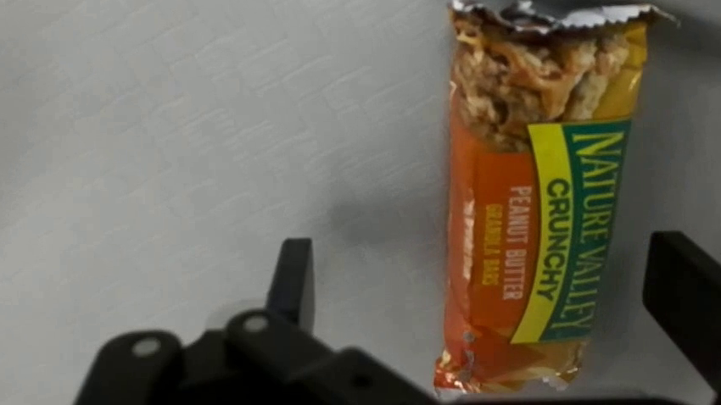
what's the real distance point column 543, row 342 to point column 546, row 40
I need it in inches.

About 3.3 in apart.

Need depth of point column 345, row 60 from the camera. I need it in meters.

Somewhere near 0.163 m.

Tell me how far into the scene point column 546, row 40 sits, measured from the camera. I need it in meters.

That's 0.140 m.

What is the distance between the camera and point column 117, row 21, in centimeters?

It's roughly 16.0 cm from the lens.

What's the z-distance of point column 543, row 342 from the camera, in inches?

6.9 in, roughly.

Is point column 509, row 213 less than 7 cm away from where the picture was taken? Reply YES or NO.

NO

